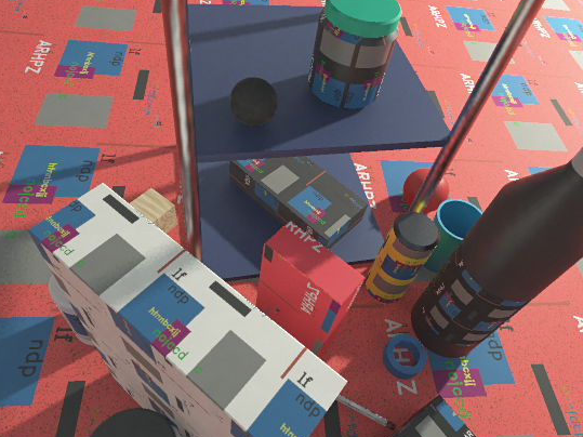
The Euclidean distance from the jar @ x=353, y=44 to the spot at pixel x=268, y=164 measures 10.9 inches.
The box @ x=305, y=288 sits 16.6 inches from the camera.
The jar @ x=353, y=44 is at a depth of 15.2 inches.
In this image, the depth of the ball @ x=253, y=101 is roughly 15.1 inches.
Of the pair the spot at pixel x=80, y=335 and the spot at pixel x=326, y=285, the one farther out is the spot at pixel x=80, y=335.
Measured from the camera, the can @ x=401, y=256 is 19.6 inches away.
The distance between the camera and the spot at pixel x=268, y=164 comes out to 25.1 inches.
